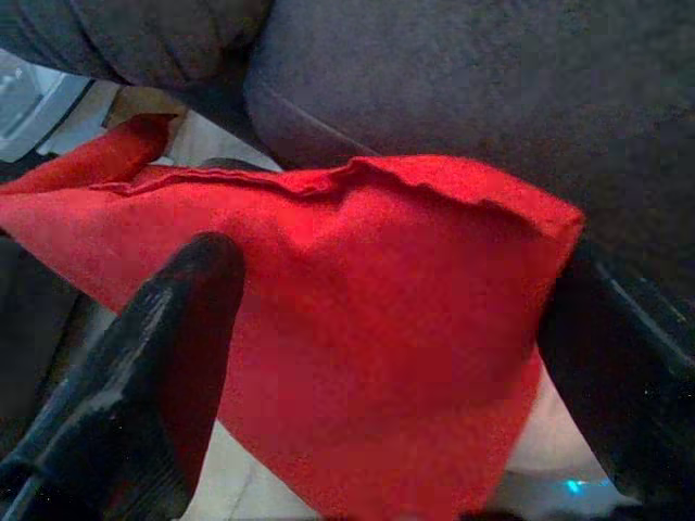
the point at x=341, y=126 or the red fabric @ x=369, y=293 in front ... red fabric @ x=369, y=293
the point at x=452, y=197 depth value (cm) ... 7
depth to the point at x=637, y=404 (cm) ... 6
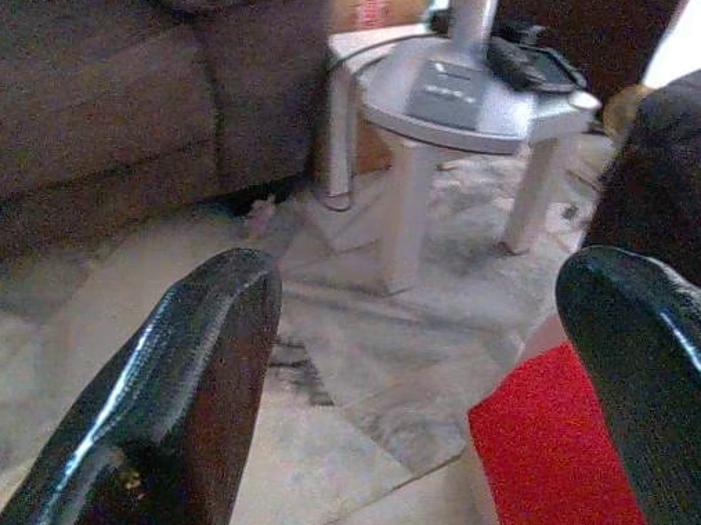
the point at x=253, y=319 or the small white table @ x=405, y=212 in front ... point at x=253, y=319
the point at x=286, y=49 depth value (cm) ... 88
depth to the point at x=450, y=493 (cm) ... 80
